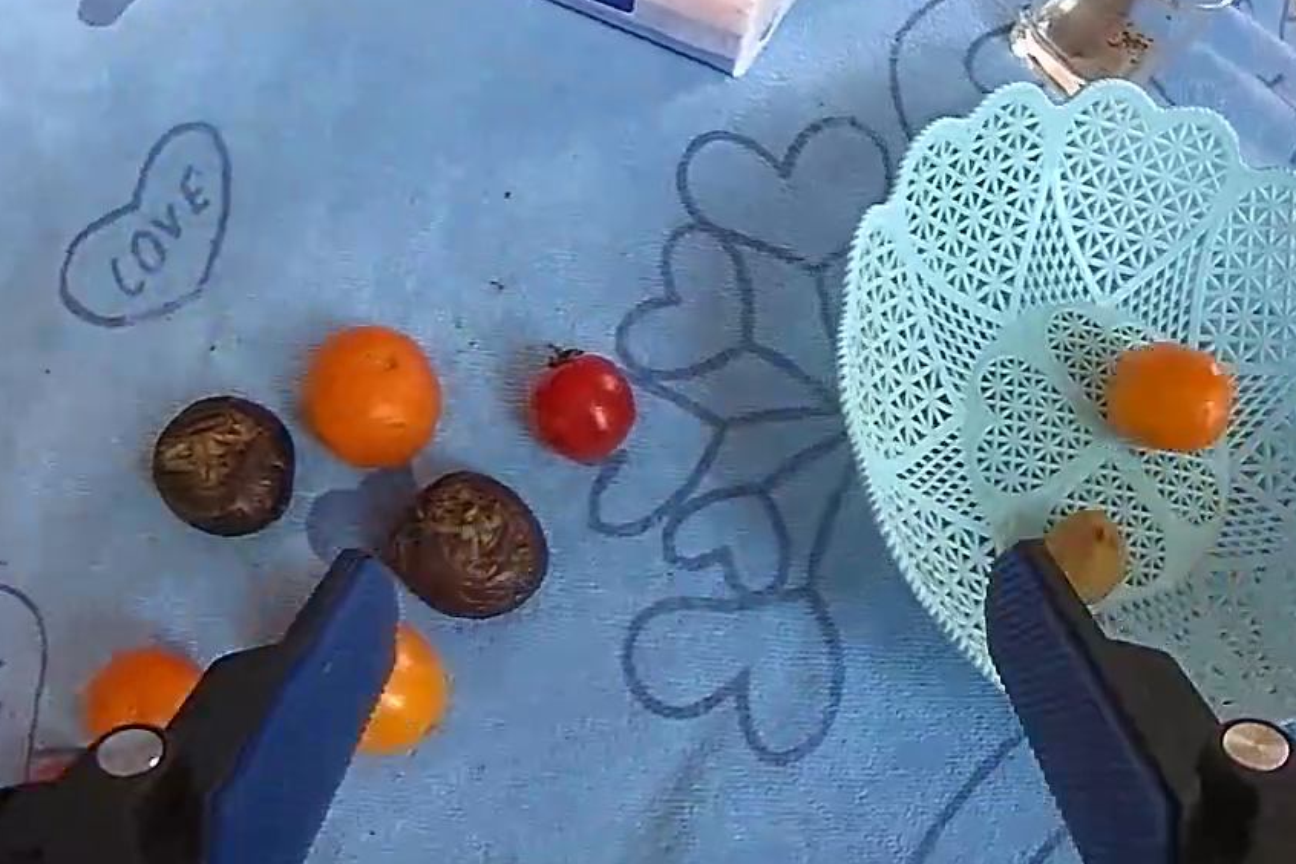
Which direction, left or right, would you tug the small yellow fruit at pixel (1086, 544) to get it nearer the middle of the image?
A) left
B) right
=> A) left
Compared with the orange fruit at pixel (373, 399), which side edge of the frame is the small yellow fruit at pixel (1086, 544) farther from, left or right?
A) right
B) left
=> B) left
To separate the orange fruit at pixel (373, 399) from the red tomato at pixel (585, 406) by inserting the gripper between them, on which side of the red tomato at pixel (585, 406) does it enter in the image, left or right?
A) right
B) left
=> B) left
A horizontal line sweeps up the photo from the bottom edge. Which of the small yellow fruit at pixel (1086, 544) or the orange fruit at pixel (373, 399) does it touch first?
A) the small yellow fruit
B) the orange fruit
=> A) the small yellow fruit
